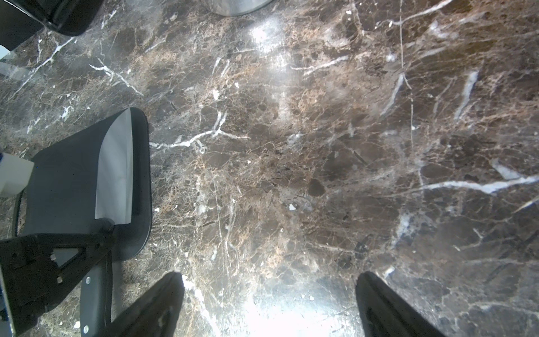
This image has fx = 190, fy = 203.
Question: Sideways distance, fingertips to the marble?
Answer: Right: 7.6 centimeters

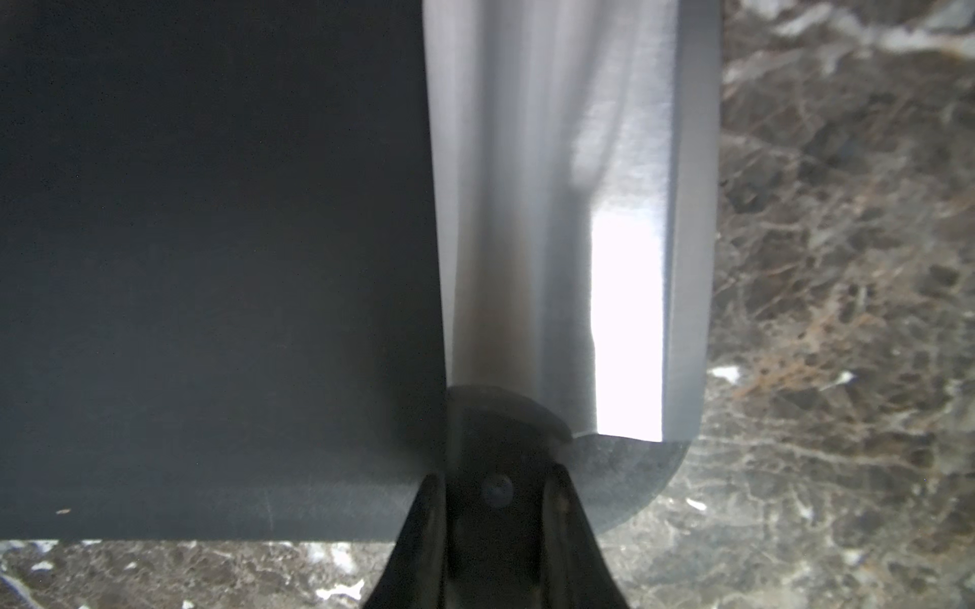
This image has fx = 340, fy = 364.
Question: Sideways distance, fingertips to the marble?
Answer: Right: 10.2 centimeters

